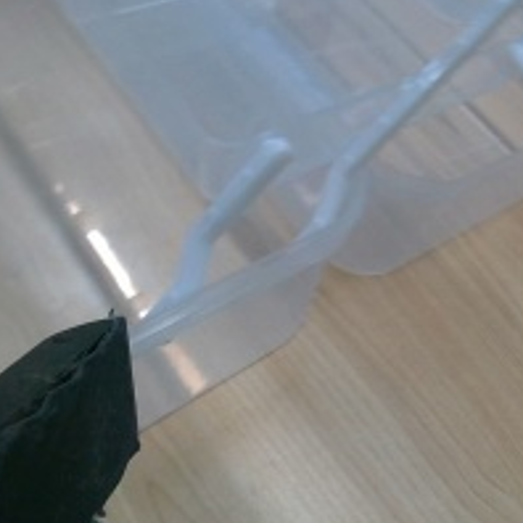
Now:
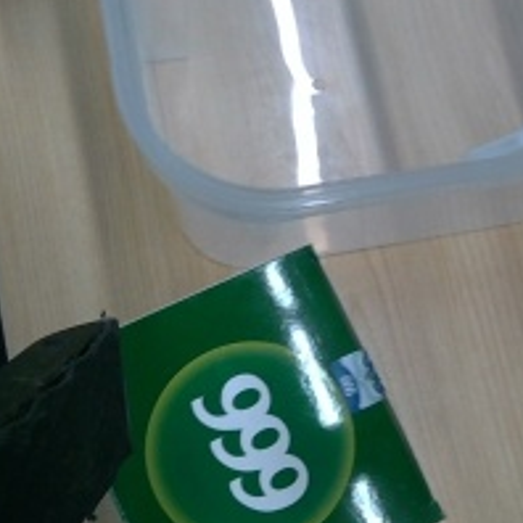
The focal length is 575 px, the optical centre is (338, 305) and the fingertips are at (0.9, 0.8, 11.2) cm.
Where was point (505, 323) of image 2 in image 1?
[301, 438]
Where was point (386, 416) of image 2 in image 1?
out of view
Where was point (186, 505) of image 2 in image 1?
out of view
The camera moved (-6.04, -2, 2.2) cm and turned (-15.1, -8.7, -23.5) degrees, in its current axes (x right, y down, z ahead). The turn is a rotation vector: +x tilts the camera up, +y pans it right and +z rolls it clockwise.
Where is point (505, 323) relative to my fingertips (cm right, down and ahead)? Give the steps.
In image 1: (301, 438)
Lens distortion: small
With the camera's turn undone = (301, 438) rotated by (15.1, 8.7, 23.5) degrees = (368, 280)
Shift in x = 368 - 505 = -137 px
Pixels from centre = 368 - 338 = 30 px
Depth = (focal length * move right - pixels from centre * move ahead) / shift = (575 * (-6.04) - 30 * 2.2) / (-137) = (-3473 - 66) / (-137) = -3539 / (-137) = 25.8 cm
Right of the camera = (x - centre x) * depth / focal length = (505 - 338) * 25.8 / 575 = 7.5 cm
Down from the camera = (y - centre y) * depth / focal length = (323 - 305) * 25.8 / 575 = 0.8 cm
From the fingertips = (right, down, depth) - fingertips = (7.5, 0.8, 25.8) - (0.9, 0.8, 11.2) = (6.6, 0.0, 14.6) cm
Between the fingers? no
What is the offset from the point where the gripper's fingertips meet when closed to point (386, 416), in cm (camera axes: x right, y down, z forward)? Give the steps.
In image 1: out of view, so can't triangulate
Estimated depth: about 16.1 cm
Right of the camera = (x - centre x) * depth / focal length = (386 - 338) * 16.1 / 575 = 1.3 cm
Down from the camera = (y - centre y) * depth / focal length = (416 - 305) * 16.1 / 575 = 3.1 cm
From the fingertips = (right, down, depth) - fingertips = (1.3, 3.1, 16.1) - (0.9, 0.8, 11.2) = (0.4, 2.3, 4.9) cm
Between the fingers? no
